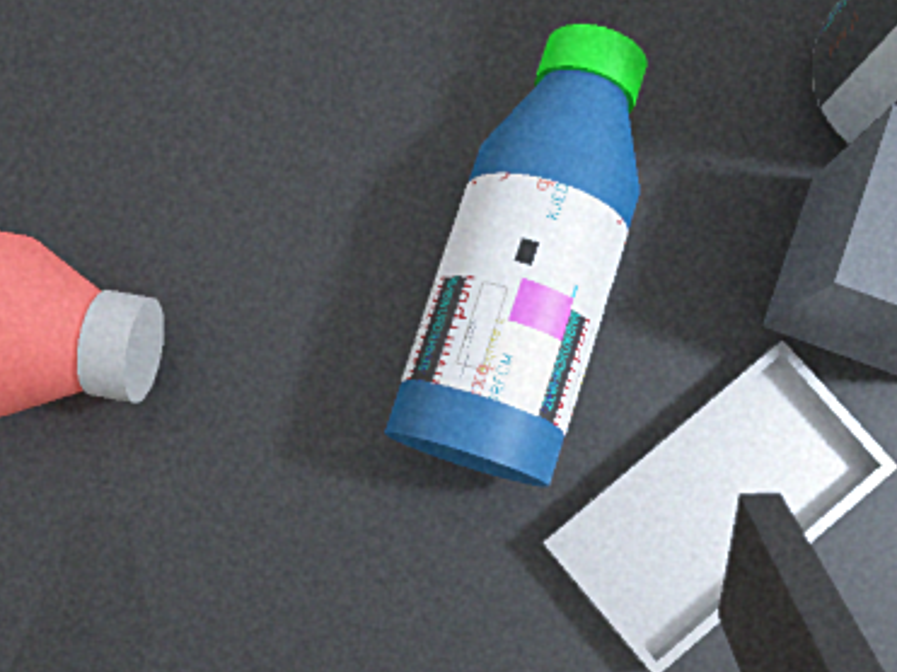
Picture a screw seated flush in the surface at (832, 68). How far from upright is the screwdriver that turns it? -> 90 degrees
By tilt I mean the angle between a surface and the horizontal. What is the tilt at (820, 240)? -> 90 degrees
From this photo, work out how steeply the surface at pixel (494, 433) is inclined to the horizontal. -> 11 degrees
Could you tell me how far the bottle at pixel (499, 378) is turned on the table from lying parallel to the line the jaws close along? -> 70 degrees
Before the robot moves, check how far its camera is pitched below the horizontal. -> 78 degrees
